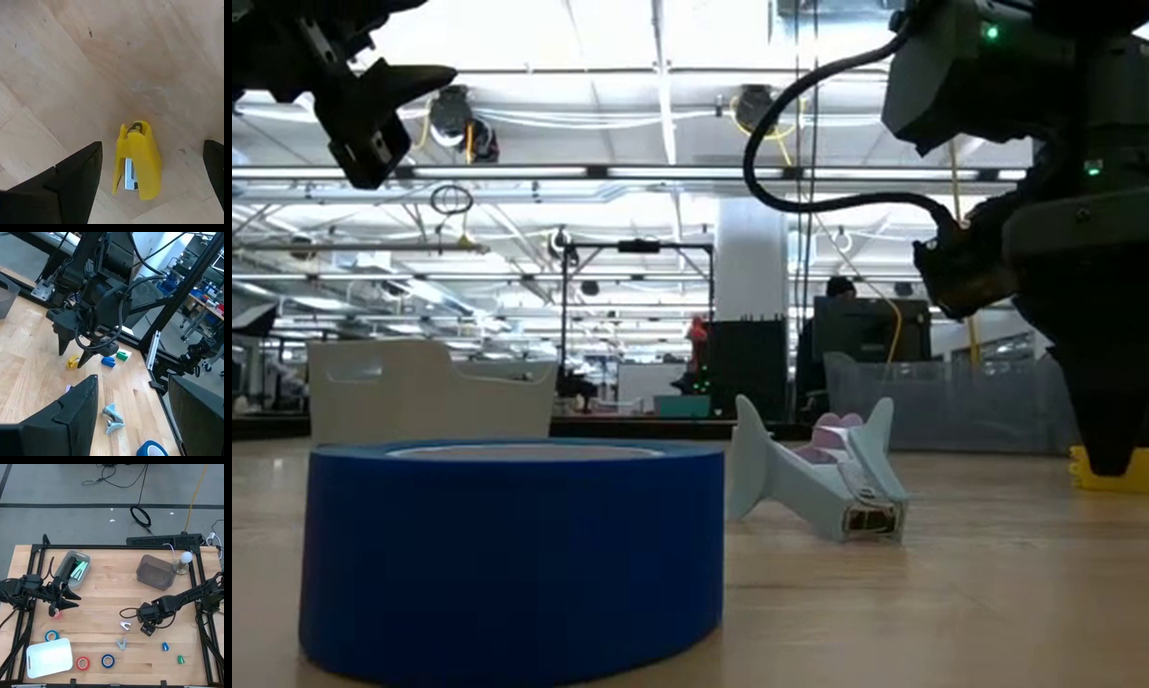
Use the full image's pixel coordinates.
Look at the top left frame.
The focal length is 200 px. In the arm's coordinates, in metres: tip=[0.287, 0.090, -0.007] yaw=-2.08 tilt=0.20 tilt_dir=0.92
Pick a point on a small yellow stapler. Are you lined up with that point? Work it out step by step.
Small yellow stapler: at (137, 161)
Where the gripper would land: (152, 148)
Error right in the image ≈ -0.004 m
Error up in the image ≈ 0.000 m
Image right, in the arm's axes = (cos(yaw), sin(yaw)) = (cos(-2.08), sin(-2.08)) = (-0.487, -0.873)
Image up, in the arm's axes = (-sin(yaw), cos(yaw)) = (0.873, -0.487)
Move = error right × image right + error up × image up = -0.004 × (-0.487, -0.873) + 0.000 × (0.873, -0.487) = (0.002, 0.003) m
New position = tip + move = (0.287, 0.090) + (0.002, 0.003) = (0.289, 0.093) m
Length of the move = √(0.002² + 0.003²) = 0.004 m
Lined up (within 0.02 m)? 0.004 < 0.02, so yes
